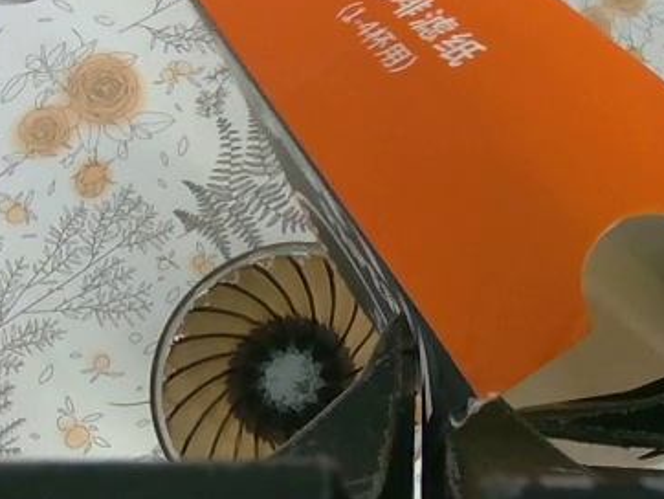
1. From the camera's point of view, is the orange printed packet at pixel column 512, row 153 or point column 277, row 345 farther away?
point column 277, row 345
2. Which has the lower depth value, point column 4, row 342 or point column 488, row 188?
point column 488, row 188
3. Camera-to-point column 494, row 74 range? (Unit: centimeters) Just the number.
12.3
4. Give the 3D distance separating point column 507, row 112 and the orange printed packet at pixel column 512, row 153. (Unit: centimeters) Just the number.
0.8
5. What's the depth of point column 507, row 112 in this frame? (Unit: centimeters) Just the number.
11.9
